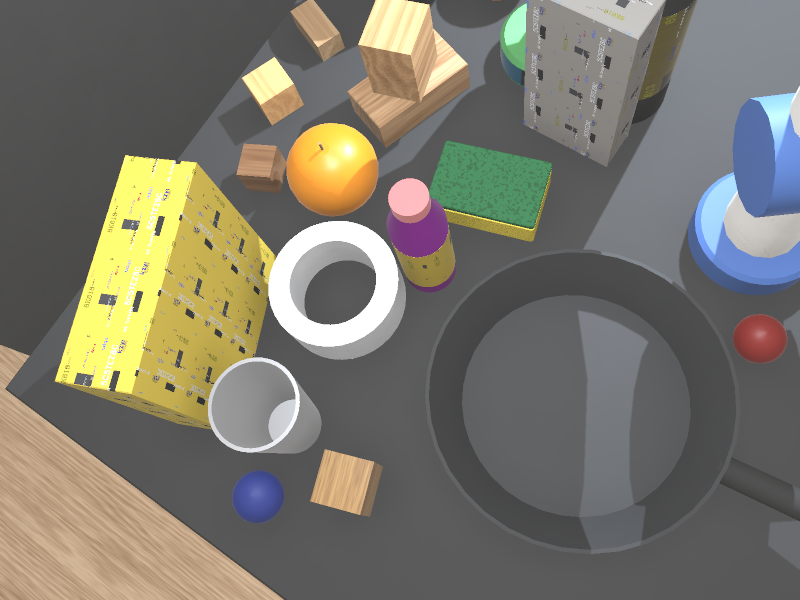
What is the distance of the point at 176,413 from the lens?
559mm

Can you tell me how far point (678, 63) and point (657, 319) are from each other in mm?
259

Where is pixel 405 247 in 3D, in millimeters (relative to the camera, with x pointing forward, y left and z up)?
(573, -4, 41)

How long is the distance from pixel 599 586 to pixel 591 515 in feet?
0.174

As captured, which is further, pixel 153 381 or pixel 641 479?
pixel 641 479

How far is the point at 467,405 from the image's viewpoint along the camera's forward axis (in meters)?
0.631

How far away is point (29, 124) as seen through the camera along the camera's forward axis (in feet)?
2.765

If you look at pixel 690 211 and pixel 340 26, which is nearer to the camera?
pixel 690 211

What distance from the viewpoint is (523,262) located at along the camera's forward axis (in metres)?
0.620

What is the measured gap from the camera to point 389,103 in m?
0.693

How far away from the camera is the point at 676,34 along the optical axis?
1.896ft

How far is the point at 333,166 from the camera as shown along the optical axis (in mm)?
639

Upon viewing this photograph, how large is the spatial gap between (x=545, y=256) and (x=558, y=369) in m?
0.097

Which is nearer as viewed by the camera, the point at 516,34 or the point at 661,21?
the point at 661,21

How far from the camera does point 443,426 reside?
60.0cm

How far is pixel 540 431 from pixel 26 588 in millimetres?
1144

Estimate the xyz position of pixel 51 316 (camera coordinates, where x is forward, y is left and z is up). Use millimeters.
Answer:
(1032, 485, -23)
